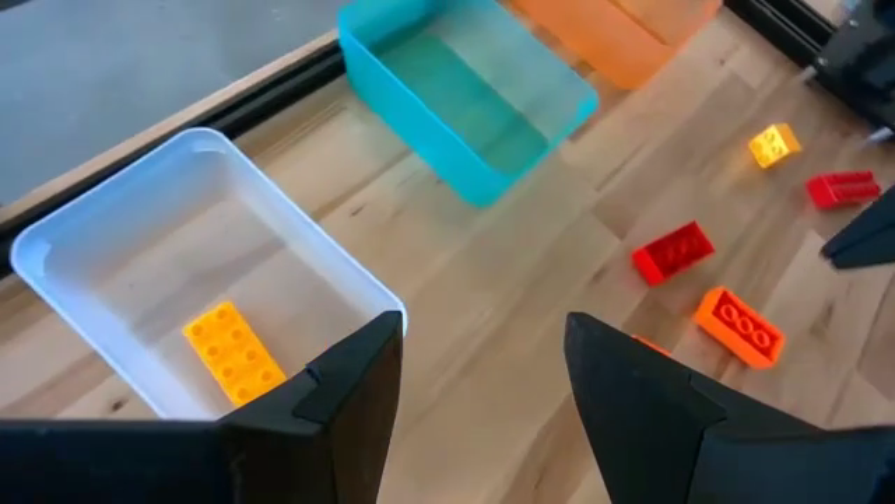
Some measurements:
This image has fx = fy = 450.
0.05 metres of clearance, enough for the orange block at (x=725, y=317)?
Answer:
yes
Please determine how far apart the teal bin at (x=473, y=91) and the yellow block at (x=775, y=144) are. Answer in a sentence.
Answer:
The distance of the teal bin at (x=473, y=91) from the yellow block at (x=775, y=144) is about 0.309 metres.
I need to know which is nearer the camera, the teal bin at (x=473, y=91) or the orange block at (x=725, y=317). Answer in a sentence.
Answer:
Between the teal bin at (x=473, y=91) and the orange block at (x=725, y=317), the one more in the foreground is the orange block.
